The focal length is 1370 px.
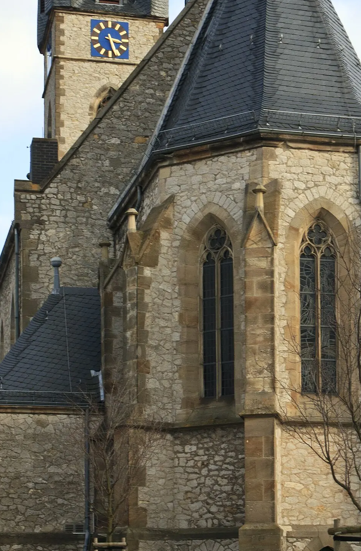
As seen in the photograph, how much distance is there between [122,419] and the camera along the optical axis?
82.1 ft

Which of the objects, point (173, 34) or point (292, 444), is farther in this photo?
point (173, 34)

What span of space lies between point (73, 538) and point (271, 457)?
5718 mm

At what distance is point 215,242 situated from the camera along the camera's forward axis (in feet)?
84.7

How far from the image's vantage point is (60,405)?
2794 cm

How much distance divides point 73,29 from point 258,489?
102 ft

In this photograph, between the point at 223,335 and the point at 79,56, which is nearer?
the point at 223,335

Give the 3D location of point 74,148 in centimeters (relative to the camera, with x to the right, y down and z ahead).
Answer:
(-277, -331, 3569)

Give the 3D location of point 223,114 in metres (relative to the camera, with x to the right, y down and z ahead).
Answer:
(0.81, -3.08, 26.07)

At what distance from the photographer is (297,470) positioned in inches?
945

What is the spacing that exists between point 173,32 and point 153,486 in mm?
16002

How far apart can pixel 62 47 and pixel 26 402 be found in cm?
2560

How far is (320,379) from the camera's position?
78.7 ft

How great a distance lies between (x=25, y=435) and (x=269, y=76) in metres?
8.61

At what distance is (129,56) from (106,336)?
2538 cm

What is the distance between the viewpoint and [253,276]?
24085mm

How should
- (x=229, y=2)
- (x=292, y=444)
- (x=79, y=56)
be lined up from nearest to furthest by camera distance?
(x=292, y=444) < (x=229, y=2) < (x=79, y=56)

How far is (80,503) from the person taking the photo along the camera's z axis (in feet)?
90.5

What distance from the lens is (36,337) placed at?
97.8 feet

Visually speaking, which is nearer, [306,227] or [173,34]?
[306,227]

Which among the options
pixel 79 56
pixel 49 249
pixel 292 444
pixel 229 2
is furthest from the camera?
pixel 79 56

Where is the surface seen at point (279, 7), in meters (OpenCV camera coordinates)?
(1.98, -5.40, 27.19)

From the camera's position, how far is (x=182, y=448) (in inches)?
996
